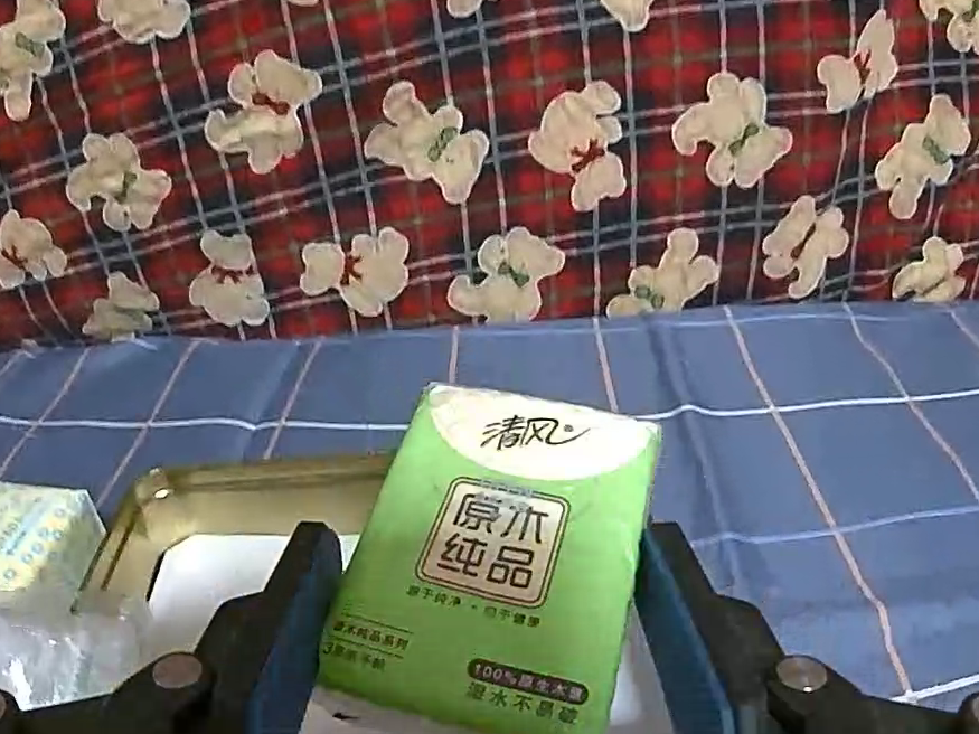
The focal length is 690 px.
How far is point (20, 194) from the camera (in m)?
0.376
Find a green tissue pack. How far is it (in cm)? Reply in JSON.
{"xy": [485, 596], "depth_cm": 10.4}
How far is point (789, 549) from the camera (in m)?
0.263
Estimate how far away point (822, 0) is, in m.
0.330
